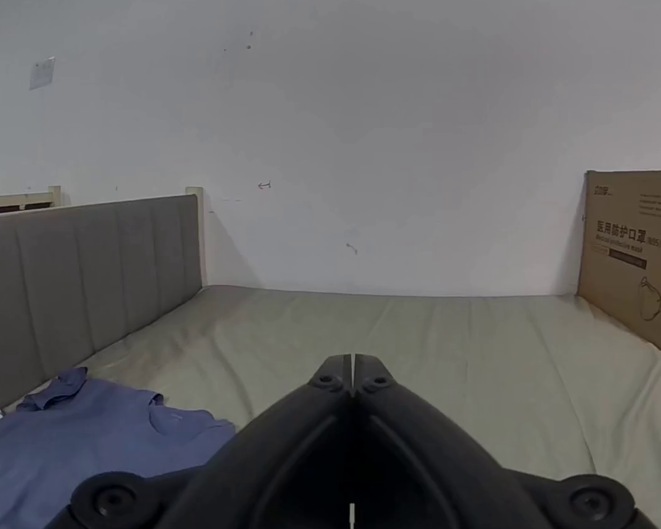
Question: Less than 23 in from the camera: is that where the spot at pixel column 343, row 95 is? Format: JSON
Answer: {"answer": false}

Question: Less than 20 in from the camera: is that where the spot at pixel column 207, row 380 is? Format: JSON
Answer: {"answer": false}

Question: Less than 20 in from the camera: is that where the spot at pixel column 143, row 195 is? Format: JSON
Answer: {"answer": false}

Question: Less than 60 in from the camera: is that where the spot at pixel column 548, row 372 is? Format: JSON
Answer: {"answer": true}

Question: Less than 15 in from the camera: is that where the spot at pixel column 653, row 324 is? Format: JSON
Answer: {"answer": false}

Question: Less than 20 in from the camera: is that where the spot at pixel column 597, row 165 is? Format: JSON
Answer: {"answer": false}

